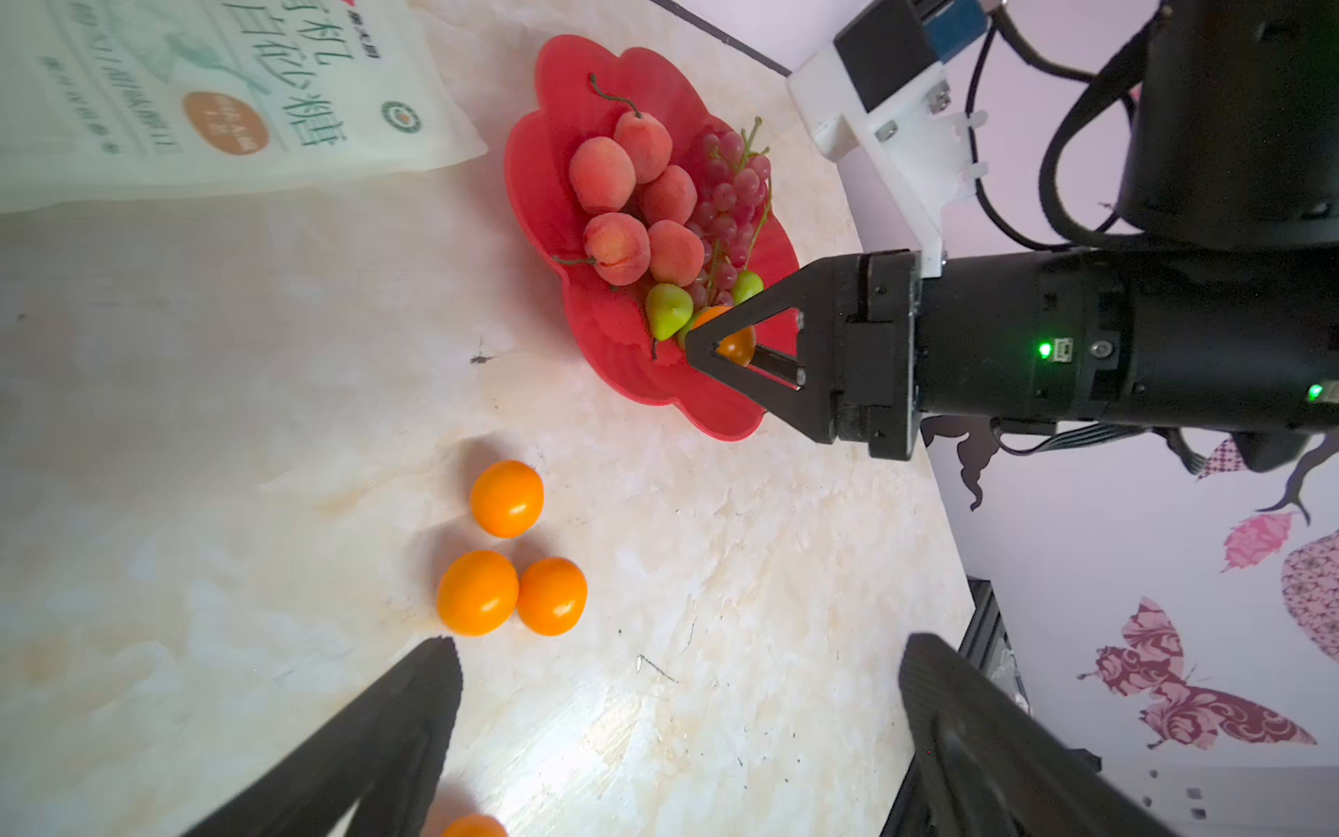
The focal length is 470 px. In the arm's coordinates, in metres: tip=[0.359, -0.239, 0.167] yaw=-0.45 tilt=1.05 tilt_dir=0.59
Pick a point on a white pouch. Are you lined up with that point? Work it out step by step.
White pouch: pixel (155, 97)
Going straight down, the gripper lands at: (433, 633)
Gap right in the image ≈ -0.133 m
Gap up in the image ≈ 0.174 m
Image right, in the arm's axes = (cos(yaw), sin(yaw)) = (cos(-0.45), sin(-0.45)) = (0.900, -0.435)
Image up, in the arm's axes = (-sin(yaw), cos(yaw)) = (0.435, 0.900)
Move = gap right × image right + gap up × image up = -0.133 × (0.900, -0.435) + 0.174 × (0.435, 0.900) = (-0.044, 0.214) m
Goal = tip + move = (0.359, -0.239) + (-0.044, 0.214) = (0.315, -0.025) m
Distance to move = √((-0.044)² + 0.214²) = 0.218 m
Lined up (within 0.02 m)? 0.218 ≥ 0.02, so no
